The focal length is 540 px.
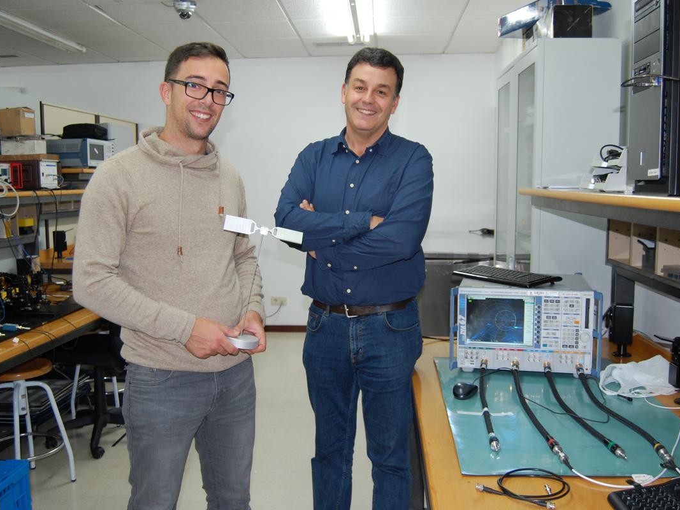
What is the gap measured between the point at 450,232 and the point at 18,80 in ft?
15.5

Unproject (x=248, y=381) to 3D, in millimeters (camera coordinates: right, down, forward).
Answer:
(-268, 372, 1591)

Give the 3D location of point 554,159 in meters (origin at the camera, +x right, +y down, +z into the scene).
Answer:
(1.12, -0.50, 2.84)

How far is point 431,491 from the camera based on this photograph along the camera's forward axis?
1.19 m

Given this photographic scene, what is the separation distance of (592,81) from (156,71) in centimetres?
425

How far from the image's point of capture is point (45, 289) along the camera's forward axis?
10.3 ft

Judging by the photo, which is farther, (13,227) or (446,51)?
(446,51)

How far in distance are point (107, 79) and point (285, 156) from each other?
6.59 ft

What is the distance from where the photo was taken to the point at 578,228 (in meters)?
2.79

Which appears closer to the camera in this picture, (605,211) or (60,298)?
(605,211)

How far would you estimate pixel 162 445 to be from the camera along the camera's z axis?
1.38 meters

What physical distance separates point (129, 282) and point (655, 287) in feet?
6.24

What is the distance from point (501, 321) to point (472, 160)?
362 cm

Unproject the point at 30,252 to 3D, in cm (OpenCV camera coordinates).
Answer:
(-205, -2, 356)

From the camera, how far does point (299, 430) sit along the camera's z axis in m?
3.30

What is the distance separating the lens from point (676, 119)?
127cm

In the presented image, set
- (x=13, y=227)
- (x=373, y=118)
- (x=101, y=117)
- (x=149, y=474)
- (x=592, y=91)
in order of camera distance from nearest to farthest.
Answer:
(x=149, y=474) < (x=373, y=118) < (x=592, y=91) < (x=13, y=227) < (x=101, y=117)

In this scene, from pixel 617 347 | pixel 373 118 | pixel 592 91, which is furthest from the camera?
pixel 592 91

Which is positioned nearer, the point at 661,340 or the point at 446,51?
the point at 661,340

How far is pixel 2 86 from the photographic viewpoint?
5.64 meters

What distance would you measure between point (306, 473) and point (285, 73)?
390 centimetres

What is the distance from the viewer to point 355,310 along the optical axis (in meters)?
1.70

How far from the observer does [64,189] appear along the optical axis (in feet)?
11.6
